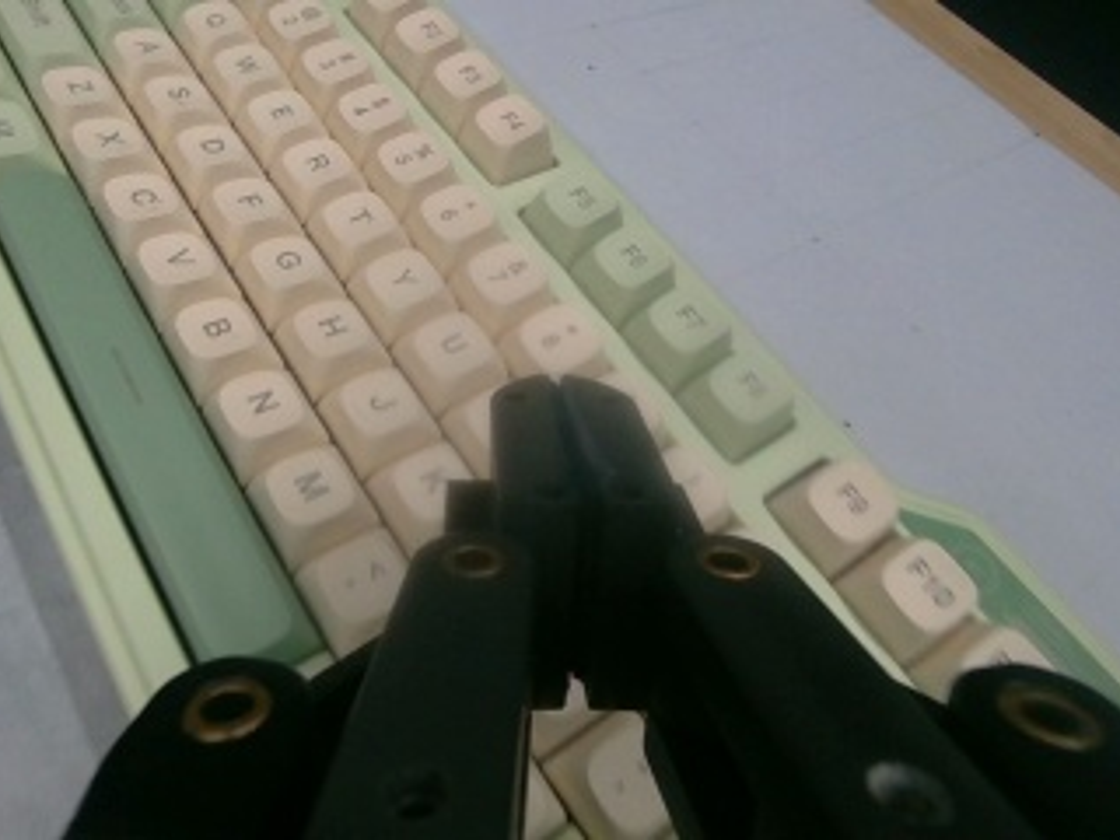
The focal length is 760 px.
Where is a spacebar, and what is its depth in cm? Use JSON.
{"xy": [208, 551], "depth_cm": 12.2}
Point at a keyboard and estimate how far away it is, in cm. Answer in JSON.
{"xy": [285, 236], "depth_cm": 15.8}
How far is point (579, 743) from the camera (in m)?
0.111
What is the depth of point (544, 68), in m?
0.265
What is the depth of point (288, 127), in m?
0.174
